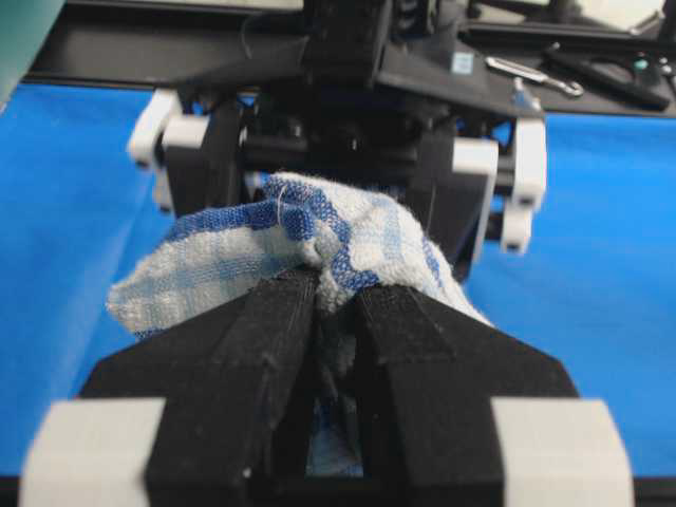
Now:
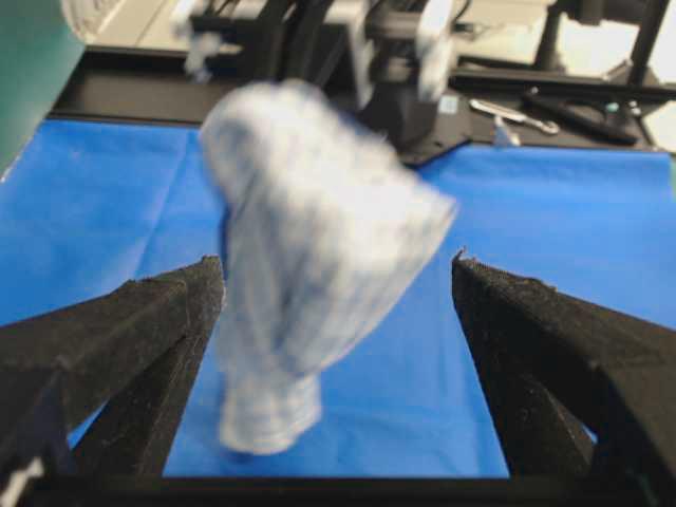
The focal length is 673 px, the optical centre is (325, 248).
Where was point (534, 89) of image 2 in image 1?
[556, 44]
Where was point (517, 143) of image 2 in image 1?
[537, 108]
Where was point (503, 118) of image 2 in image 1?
[522, 79]
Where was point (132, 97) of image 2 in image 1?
[116, 56]
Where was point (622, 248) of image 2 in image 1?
[654, 231]
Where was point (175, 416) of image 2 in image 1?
on the gripper
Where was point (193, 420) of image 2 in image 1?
hidden
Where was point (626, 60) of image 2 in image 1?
[658, 12]
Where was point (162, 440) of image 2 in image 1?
on the gripper
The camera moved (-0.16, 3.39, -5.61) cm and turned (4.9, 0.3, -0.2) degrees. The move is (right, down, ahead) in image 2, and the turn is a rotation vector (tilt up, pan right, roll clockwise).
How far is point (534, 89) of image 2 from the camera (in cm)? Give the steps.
In image 1: (556, 44)
Lens distortion: small
With the camera's turn undone = (556, 44) rotated by (-4.9, -0.3, 0.2) degrees = (548, 106)
Parallax in y = 106 − 89 = 17 px
Pixels from centre = 106 − 248 = -142 px
Depth = (focal length × move down − pixels from centre × move ahead) ÷ parallax = (673 × 3.39 − (-142) × (-5.61)) ÷ 17 = (2281.47 − 796.62) ÷ 17 = 1484.85 ÷ 17 = 87.3 cm
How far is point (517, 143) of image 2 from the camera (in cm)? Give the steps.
In image 1: (537, 108)
Lens distortion: small
With the camera's turn undone = (537, 108) rotated by (-4.9, -0.3, 0.2) degrees = (531, 168)
Parallax in y = 168 − 143 = 25 px
Pixels from centre = 168 − 248 = -80 px
Depth = (focal length × move down − pixels from centre × move ahead) ÷ parallax = (673 × 3.39 − (-80) × (-5.61)) ÷ 25 = (2281.47 − 448.8) ÷ 25 = 1832.67 ÷ 25 = 73.3 cm
